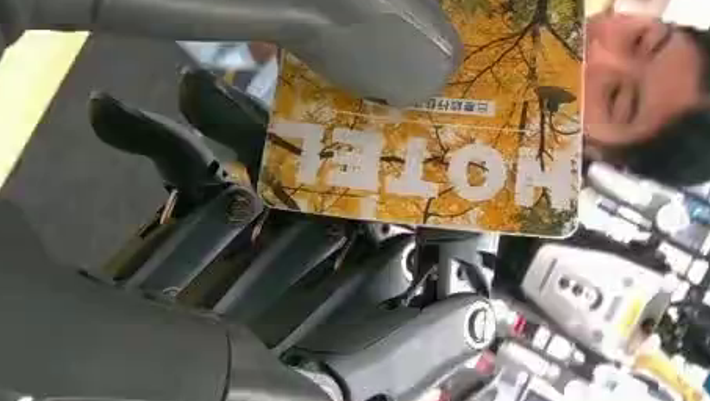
How far away does the spot at pixel (575, 276) sit from the point where this was shot, in cm?
Its depth is about 169 cm.

Estimate the true distance between the spot at pixel (604, 298) and the spot at pixel (575, 276). Answer in cm.
Around 9 cm.

Is the camera more than 90 cm away from the spot at pixel (657, 328)? Reply YES or NO.
YES

How far apart, point to point, are the spot at pixel (657, 328) and the spot at pixel (640, 299), in cm?
That's roughly 14 cm.

How far off is the spot at pixel (579, 368) from whoever took this picture, in cm?
Approximately 182 cm.

At what distance from the camera does the spot at pixel (604, 298) appear, in cm?
The camera is 167 cm from the spot at pixel (604, 298).

